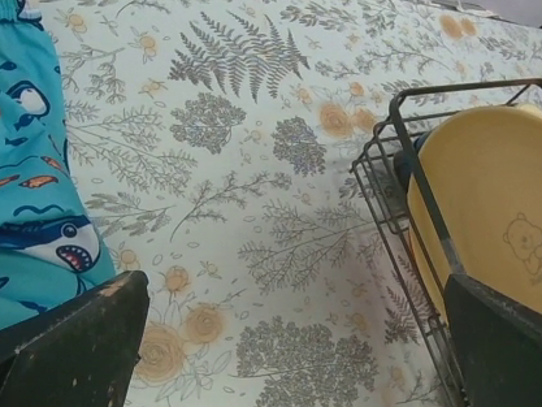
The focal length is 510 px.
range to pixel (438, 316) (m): 0.470
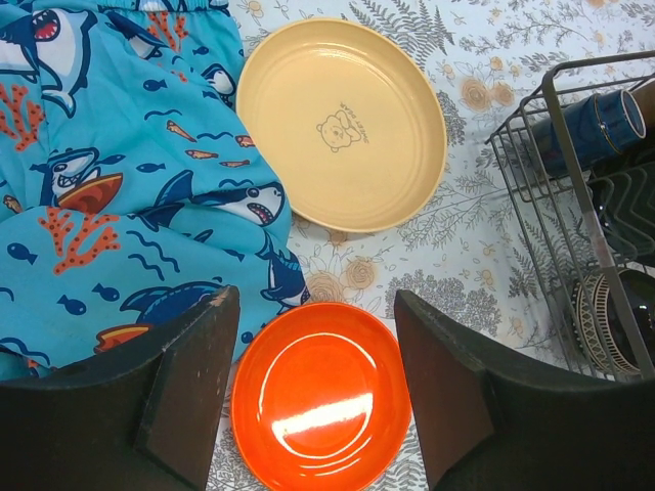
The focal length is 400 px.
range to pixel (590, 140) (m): 0.370
